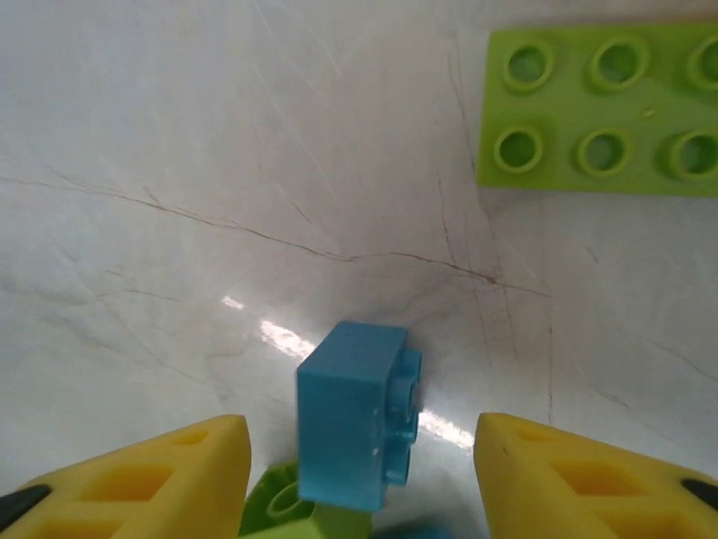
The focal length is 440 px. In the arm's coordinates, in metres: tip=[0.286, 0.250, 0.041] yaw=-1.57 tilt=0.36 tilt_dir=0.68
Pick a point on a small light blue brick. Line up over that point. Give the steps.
Small light blue brick: pixel (357, 417)
Where the gripper would land: (360, 437)
Gap right in the image ~ -0.001 m
Gap up in the image ~ 0.005 m
Image right, in the arm's axes = (cos(yaw), sin(yaw)) = (cos(-1.57), sin(-1.57)) = (0.001, -1.000)
Image up, in the arm's axes = (-sin(yaw), cos(yaw)) = (1.000, 0.001)
Move = gap right * image right + gap up * image up = -0.001 * (0.001, -1.000) + 0.005 * (1.000, 0.001) = (0.005, 0.001) m
Target = tip + move = (0.286, 0.250) + (0.005, 0.001) = (0.291, 0.251) m
Length of the move = sqrt(0.005**2 + 0.001**2) = 0.005 m
Lined up before the move (within 0.02 m)? 0.005 < 0.02, so yes
